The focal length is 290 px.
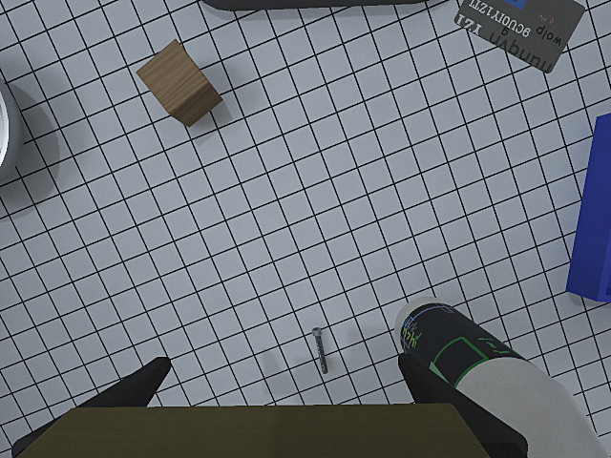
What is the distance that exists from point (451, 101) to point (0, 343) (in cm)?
41.9

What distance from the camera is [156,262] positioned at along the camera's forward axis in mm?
234

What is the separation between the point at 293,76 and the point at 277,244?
0.132 metres

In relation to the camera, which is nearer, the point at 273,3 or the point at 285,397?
the point at 273,3

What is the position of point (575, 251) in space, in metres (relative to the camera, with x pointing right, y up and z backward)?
(0.220, -0.018, -0.233)

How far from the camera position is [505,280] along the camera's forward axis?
0.237 meters

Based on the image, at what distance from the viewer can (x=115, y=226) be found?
0.231 metres

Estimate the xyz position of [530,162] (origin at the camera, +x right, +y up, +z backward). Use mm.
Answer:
(179, 53, -228)

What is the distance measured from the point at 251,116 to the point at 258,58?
0.044 metres

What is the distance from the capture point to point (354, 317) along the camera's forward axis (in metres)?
0.240

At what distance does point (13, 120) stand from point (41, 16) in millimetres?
89

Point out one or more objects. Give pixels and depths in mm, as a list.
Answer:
- card [523,27]: 217 mm
- bolt [320,348]: 236 mm
- cube [179,84]: 188 mm
- bottle [497,380]: 133 mm

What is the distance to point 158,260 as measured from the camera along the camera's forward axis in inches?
9.21

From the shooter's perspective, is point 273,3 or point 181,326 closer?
point 273,3

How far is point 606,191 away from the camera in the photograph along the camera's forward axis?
0.212 metres

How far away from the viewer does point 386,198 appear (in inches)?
9.06

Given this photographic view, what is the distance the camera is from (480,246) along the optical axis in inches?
9.22
